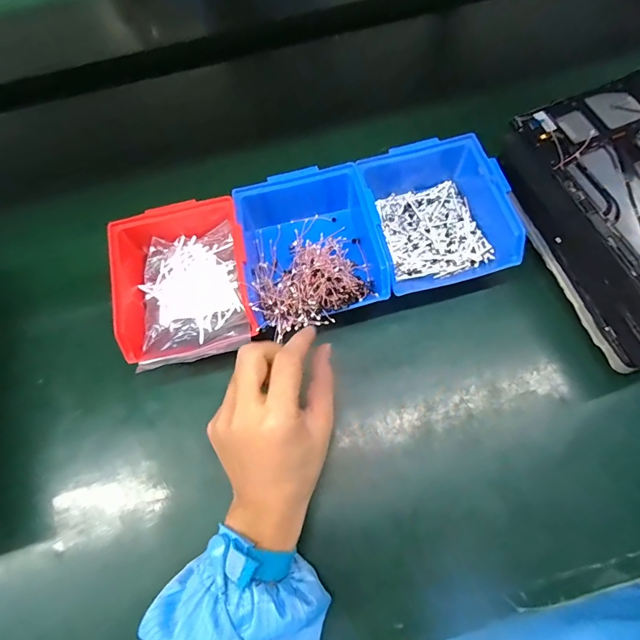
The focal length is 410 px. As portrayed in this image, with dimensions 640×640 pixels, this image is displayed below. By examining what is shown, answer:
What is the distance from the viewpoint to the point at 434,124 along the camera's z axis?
62.1 centimetres

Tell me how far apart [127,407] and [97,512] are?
9.0 cm

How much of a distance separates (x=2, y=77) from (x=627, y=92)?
0.971 metres

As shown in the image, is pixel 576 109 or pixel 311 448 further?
pixel 576 109

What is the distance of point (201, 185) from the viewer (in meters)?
0.659

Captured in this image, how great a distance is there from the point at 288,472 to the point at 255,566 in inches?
2.42

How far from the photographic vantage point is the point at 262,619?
0.847ft

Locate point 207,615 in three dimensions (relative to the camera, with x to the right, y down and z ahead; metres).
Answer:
(-0.072, 0.191, 0.262)

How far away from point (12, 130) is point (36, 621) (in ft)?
1.714

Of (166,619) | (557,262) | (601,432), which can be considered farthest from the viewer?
(557,262)

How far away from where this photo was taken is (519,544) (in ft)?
1.044

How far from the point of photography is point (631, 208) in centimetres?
33.5

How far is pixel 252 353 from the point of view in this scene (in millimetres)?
290

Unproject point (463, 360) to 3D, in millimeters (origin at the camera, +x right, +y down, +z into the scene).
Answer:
(148, 42, 418)

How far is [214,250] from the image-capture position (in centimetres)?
40.9

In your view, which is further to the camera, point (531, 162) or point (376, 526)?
point (531, 162)

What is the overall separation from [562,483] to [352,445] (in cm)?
17.5

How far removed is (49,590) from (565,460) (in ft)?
1.433

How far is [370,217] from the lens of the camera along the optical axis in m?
0.367

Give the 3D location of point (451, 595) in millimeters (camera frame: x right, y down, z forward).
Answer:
(101, 212, 313)

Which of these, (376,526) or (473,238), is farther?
(473,238)

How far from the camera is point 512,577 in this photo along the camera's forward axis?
311 millimetres

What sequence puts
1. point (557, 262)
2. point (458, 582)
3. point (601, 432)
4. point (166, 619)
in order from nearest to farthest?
point (166, 619)
point (458, 582)
point (601, 432)
point (557, 262)
